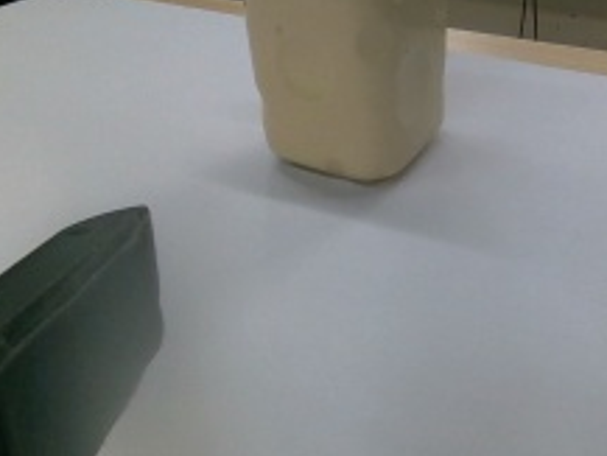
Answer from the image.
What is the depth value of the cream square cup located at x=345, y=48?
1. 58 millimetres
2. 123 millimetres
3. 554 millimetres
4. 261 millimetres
4

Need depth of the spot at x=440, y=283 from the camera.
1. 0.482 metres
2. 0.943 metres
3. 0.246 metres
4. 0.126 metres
3

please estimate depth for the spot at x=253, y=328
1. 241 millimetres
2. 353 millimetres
1

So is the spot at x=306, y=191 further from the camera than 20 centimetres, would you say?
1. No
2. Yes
2

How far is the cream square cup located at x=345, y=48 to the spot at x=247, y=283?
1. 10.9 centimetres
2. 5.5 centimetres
1

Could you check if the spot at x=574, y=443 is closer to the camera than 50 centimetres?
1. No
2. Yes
2

